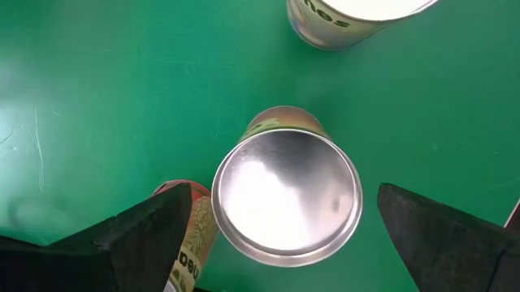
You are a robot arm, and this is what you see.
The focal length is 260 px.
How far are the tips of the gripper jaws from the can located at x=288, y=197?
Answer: The fingertips are 0.9 cm from the can located at x=288, y=197.
